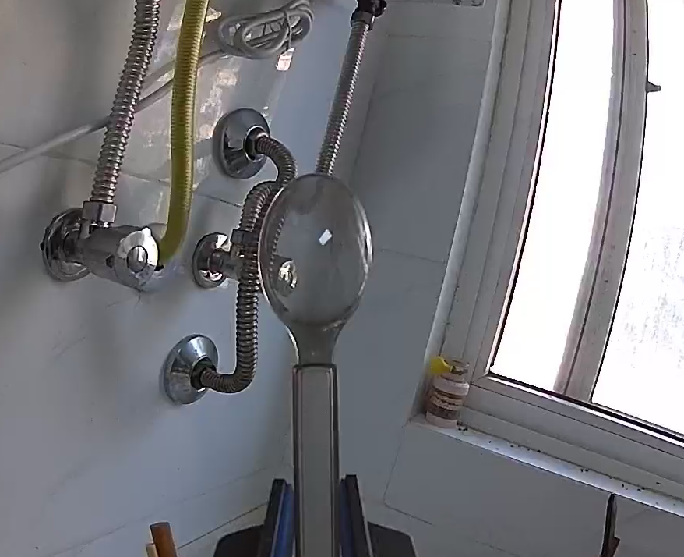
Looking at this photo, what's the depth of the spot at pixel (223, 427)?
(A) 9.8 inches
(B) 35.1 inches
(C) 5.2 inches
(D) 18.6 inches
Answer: (D)
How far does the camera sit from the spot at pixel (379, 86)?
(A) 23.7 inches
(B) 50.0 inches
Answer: (A)
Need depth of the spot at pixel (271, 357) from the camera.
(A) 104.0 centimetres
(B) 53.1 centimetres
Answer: (B)
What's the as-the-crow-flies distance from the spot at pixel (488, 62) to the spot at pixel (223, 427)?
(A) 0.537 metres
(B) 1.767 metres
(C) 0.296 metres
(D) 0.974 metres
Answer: (A)
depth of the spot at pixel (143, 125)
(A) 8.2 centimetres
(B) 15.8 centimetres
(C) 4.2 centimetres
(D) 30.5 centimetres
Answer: (D)
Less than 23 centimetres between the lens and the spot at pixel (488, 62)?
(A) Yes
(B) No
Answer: (B)
